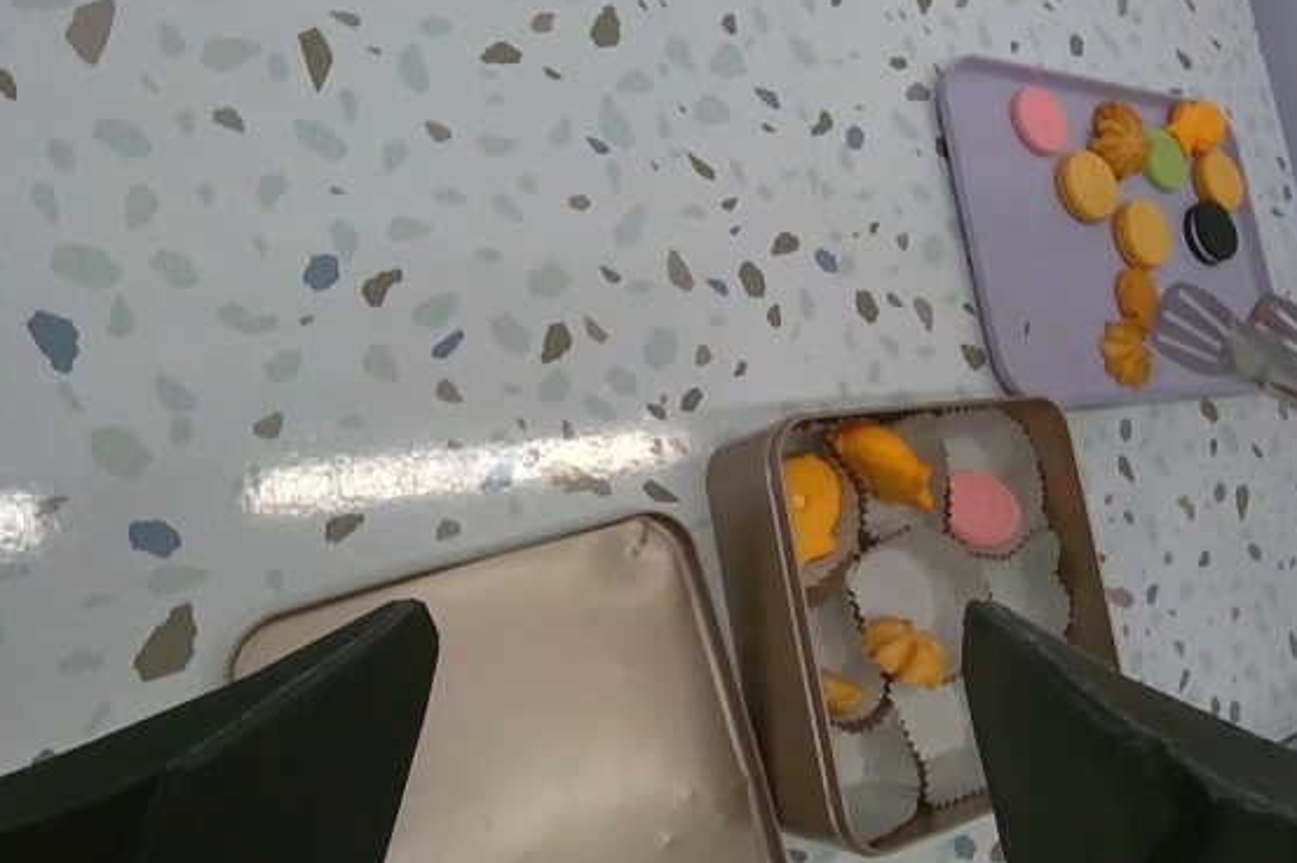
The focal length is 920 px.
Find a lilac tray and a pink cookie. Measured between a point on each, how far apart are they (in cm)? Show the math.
Lilac tray: pixel (1044, 268), depth ~ 56.4 cm
Pink cookie: pixel (1040, 118), depth ~ 58.0 cm
Gap across the image ~ 10.0 cm
Depth gap = 58.0 - 56.4 = 1.6 cm
Straight-line distance = sqrt(gap across the image**2 + depth gap**2) = sqrt(10.0**2 + 1.6**2) = 10.1 cm
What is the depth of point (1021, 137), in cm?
57.4
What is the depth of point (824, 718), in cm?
36.1
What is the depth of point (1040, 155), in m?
0.582
